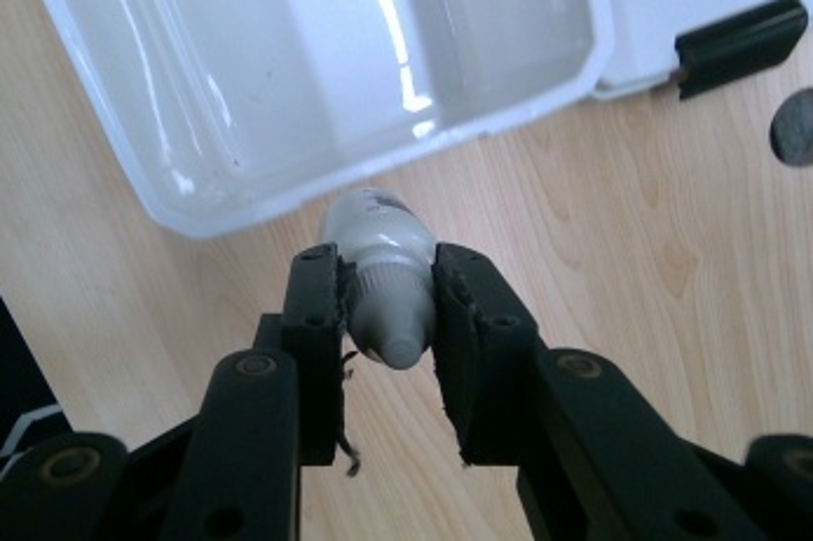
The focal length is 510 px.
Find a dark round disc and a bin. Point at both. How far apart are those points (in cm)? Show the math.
Dark round disc: pixel (804, 125), depth ≈ 31.8 cm
Bin: pixel (319, 85), depth ≈ 29.2 cm
Gap in the image plane ≈ 30.3 cm
Depth gap = 31.8 - 29.2 = 2.6 cm
Total distance = sqrt(gap in the image plane^2 + depth gap^2) = sqrt(30.3^2 + 2.6^2) = 30.4 cm
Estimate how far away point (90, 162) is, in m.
0.30
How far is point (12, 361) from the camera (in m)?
0.41
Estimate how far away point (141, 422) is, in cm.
33.5
